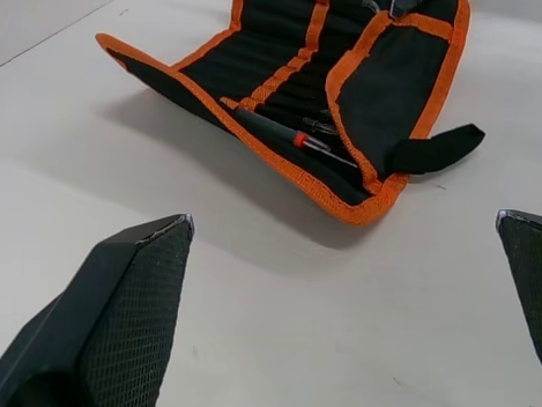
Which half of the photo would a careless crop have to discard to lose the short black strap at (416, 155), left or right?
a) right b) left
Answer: a) right
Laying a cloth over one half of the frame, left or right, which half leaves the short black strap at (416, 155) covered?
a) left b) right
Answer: b) right
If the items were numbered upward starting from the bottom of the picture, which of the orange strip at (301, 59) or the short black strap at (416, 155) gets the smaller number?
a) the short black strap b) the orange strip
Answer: a) the short black strap
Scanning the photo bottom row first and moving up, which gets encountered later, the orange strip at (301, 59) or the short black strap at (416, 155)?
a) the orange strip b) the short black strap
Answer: a) the orange strip
